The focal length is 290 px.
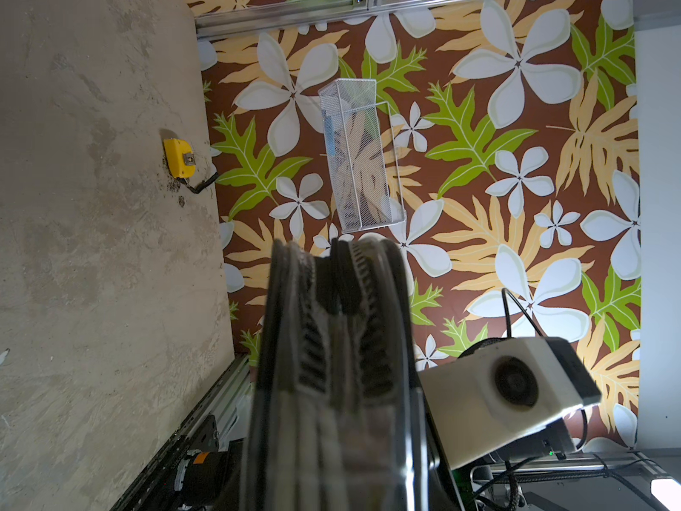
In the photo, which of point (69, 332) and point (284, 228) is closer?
point (69, 332)

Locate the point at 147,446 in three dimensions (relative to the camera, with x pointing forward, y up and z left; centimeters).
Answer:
(37.0, -23.6, 25.6)

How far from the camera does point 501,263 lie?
0.68 m

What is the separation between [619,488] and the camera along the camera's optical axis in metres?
0.67

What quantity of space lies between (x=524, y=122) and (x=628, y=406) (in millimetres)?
672

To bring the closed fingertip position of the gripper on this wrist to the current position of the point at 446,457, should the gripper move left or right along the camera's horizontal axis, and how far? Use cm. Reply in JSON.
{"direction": "right", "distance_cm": 2.9}

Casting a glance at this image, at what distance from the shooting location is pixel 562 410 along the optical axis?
0.12 meters

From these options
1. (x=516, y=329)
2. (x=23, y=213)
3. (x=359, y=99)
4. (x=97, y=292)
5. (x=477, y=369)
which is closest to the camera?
(x=477, y=369)

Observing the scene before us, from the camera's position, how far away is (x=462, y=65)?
648mm

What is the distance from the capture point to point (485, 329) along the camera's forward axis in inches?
27.25

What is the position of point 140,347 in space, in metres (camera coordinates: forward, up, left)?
(0.368, -0.114, 0.265)

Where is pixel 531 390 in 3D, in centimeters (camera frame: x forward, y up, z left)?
(13.6, -5.8, -8.8)

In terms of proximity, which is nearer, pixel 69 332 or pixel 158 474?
pixel 69 332

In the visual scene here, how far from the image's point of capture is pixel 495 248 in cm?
67.5

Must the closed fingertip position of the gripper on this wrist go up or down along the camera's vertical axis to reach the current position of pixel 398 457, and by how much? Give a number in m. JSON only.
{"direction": "up", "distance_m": 0.018}

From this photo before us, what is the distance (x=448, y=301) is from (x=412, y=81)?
481 mm

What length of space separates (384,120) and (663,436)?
0.96 metres

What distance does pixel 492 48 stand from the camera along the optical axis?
0.65 metres

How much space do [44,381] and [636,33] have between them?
113.1 centimetres

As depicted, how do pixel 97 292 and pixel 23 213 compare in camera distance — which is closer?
pixel 23 213

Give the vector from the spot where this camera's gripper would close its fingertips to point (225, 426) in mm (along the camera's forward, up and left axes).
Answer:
(472, -270, 227)

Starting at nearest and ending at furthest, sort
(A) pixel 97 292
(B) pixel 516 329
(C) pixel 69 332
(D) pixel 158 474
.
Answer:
(C) pixel 69 332, (A) pixel 97 292, (D) pixel 158 474, (B) pixel 516 329

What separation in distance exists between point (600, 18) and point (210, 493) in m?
0.98

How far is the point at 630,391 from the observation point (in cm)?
70.3

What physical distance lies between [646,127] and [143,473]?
1.10 meters

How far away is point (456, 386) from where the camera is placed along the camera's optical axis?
0.16 metres

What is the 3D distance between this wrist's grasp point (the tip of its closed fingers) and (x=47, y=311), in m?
0.31
